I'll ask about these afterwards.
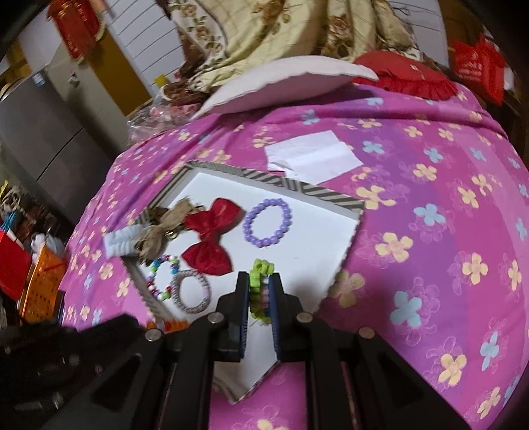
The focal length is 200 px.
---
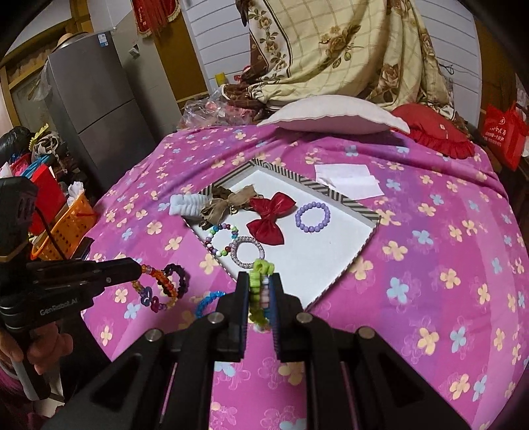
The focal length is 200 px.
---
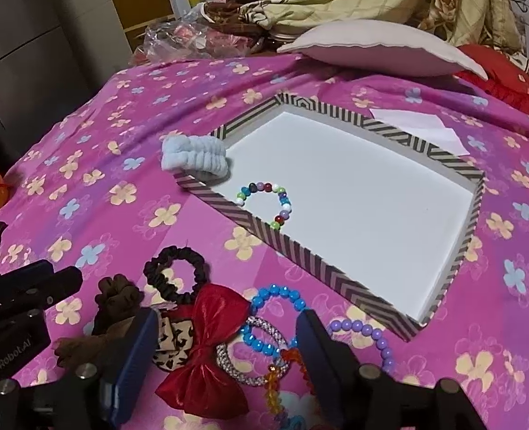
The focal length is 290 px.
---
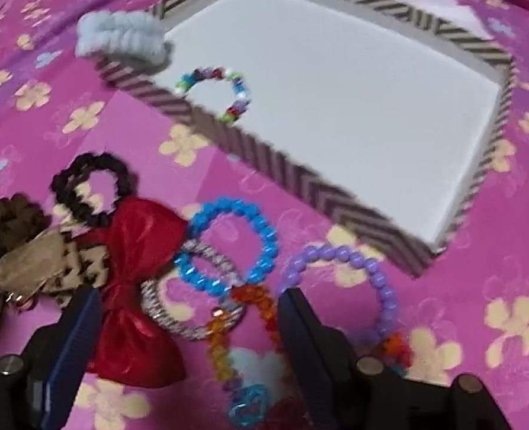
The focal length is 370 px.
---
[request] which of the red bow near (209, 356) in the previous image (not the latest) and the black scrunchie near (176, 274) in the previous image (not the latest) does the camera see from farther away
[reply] black scrunchie
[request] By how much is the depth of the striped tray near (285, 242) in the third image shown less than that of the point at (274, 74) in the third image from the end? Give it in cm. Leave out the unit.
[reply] 57.5
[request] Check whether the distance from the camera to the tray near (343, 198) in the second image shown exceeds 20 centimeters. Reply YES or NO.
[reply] YES
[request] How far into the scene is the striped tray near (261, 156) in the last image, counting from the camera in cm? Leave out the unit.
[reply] 21.7
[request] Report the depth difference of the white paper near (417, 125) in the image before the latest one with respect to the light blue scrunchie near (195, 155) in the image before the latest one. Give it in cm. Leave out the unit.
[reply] 8.7
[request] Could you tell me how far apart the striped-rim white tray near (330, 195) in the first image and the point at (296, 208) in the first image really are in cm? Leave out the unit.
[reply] 5.4
